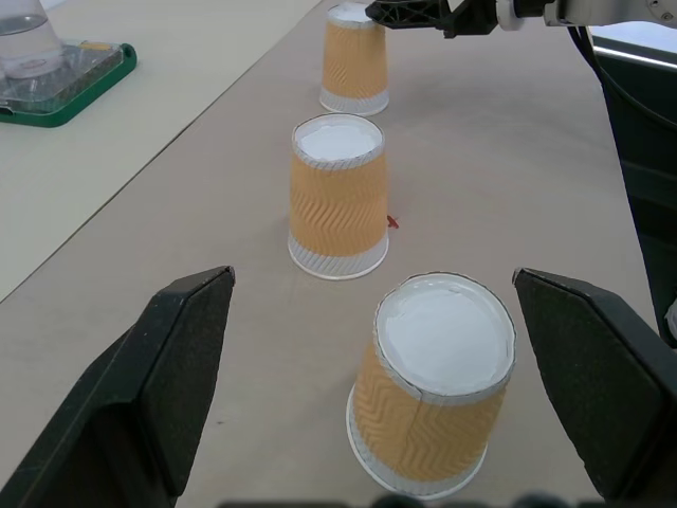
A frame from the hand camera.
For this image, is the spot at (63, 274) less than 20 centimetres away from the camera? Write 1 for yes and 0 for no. 0
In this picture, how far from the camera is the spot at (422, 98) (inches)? 17.1 inches
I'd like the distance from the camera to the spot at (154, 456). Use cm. 6.4 centimetres
